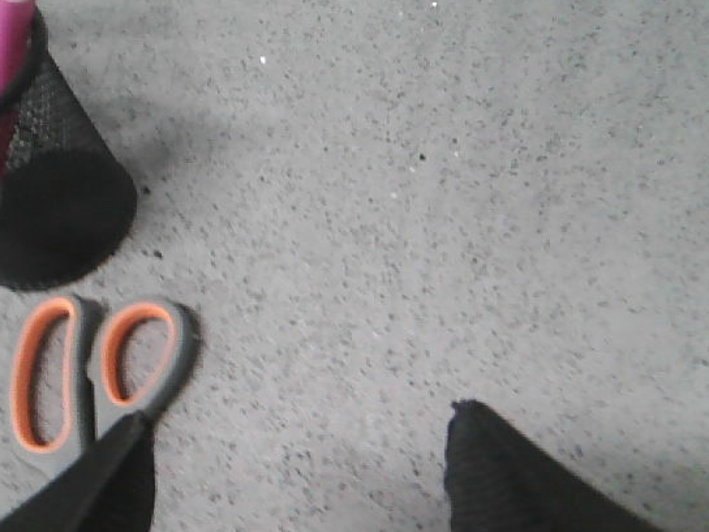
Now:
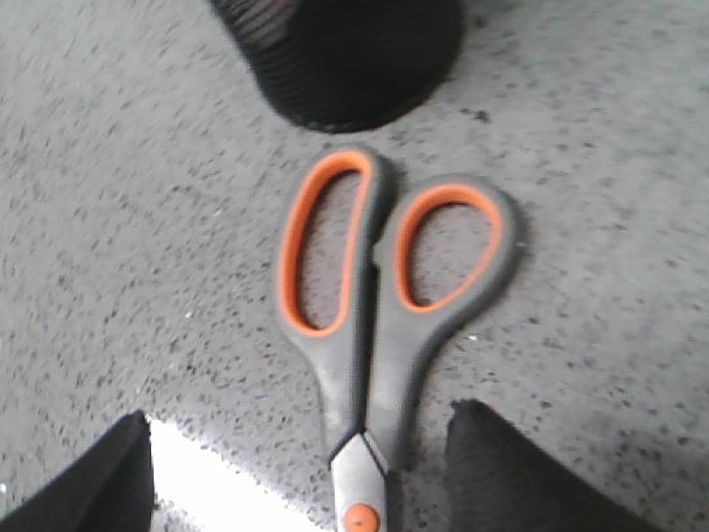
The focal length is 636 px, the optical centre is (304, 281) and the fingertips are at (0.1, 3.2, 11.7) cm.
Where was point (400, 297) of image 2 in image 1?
[111, 399]
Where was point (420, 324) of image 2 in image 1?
[127, 414]
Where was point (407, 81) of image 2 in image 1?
[97, 240]
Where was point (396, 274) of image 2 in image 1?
[106, 382]
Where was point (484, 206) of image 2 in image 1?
[165, 316]
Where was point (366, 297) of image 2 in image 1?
[86, 408]
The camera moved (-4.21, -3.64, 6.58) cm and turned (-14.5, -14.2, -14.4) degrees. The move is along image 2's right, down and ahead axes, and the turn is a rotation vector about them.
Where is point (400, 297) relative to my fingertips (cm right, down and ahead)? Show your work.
Same point in image 1: (111, 399)
Lens distortion: small
With the camera's turn undone = (111, 399) rotated by (14.5, 14.2, 14.4) degrees = (272, 206)
Parallax in x = 272 - 400 = -128 px
Pixels from centre = 272 - 304 = -32 px
Depth = (focal length × move right - pixels from centre × move ahead) / parallax = (636 × (-4.21) - (-32) × 6.58) / (-128) = (-2677.56 - (-210.56)) / (-128) = -2467 / (-128) = 19.3 cm
Right of the camera = (x - centre x) × depth / focal length = (400 - 304) × 19.3 / 636 = 2.9 cm
Down from the camera = (y - centre y) × depth / focal length = (297 - 281) × 19.3 / 636 = 0.5 cm
Offset = (right, down, depth) - fingertips = (2.9, 0.5, 19.3) - (0.1, 3.2, 11.7) = (2.8, -2.7, 7.6) cm
Between the fingers? no
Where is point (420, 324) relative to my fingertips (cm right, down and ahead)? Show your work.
Same point in image 1: (127, 414)
Lens distortion: small
With the camera's turn undone = (127, 414) rotated by (14.5, 14.2, 14.4) degrees = (283, 224)
Parallax in x = 283 - 420 = -137 px
Pixels from centre = 283 - 304 = -21 px
Depth = (focal length × move right - pixels from centre × move ahead) / parallax = (636 × (-4.21) - (-21) × 6.58) / (-137) = (-2677.56 - (-138.18)) / (-137) = -2539.38 / (-137) = 18.5 cm
Right of the camera = (x - centre x) × depth / focal length = (420 - 304) × 18.5 / 636 = 3.4 cm
Down from the camera = (y - centre y) × depth / focal length = (324 - 281) × 18.5 / 636 = 1.3 cm
Offset = (right, down, depth) - fingertips = (3.4, 1.3, 18.5) - (0.1, 3.2, 11.7) = (3.3, -1.9, 6.8) cm
Between the fingers? no
